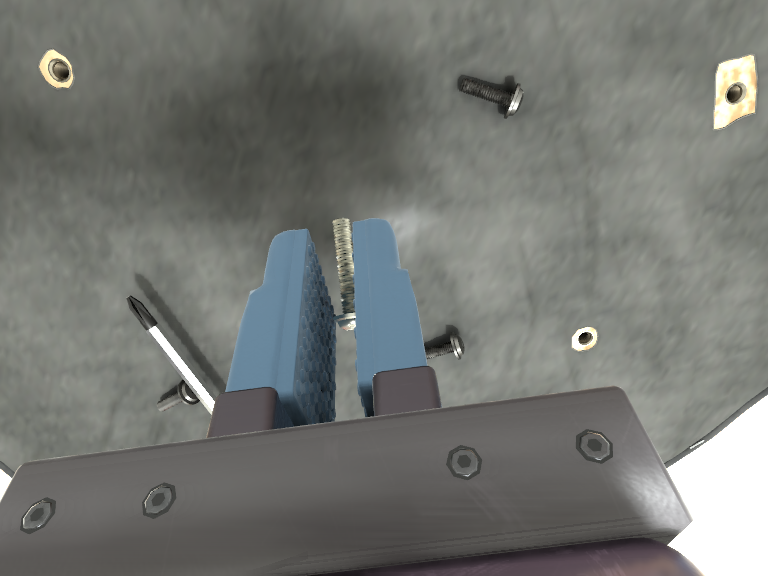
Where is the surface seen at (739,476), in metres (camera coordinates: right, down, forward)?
(1.211, 0.642, 1.493)

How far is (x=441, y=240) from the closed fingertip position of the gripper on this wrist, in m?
0.091

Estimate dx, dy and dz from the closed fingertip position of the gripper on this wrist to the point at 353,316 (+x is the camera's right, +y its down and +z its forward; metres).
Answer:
(0.003, 0.012, 0.002)

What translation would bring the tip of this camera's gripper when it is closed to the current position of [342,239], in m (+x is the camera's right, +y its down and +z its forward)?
(-0.001, -0.012, 0.010)

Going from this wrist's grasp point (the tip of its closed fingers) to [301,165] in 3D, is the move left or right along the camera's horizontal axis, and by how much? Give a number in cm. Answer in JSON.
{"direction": "left", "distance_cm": 2.5}

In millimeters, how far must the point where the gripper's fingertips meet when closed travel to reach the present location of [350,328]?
17

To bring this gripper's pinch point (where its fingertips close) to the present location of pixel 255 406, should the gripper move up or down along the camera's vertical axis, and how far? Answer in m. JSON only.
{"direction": "down", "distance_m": 0.025}

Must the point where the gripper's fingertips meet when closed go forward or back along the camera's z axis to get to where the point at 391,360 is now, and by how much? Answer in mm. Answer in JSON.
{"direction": "back", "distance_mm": 49}

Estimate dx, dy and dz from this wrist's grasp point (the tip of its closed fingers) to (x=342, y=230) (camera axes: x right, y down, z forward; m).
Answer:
(-0.001, -0.015, 0.010)

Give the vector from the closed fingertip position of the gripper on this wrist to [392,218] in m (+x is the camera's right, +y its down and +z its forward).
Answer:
(0.016, -0.029, 0.075)

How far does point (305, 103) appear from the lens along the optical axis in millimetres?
188

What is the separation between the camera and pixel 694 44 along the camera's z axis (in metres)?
0.183

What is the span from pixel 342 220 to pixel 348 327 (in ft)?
0.114

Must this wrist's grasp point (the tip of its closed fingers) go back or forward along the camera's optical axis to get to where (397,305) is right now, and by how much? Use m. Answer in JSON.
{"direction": "back", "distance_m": 0.039}

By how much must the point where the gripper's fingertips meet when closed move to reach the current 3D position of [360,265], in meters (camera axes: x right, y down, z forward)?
(0.007, -0.001, -0.027)

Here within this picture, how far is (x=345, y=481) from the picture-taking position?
0.199 feet

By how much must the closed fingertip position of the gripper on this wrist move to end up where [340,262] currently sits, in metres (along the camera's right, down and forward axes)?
(-0.002, -0.004, 0.009)

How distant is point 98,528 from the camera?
0.060m
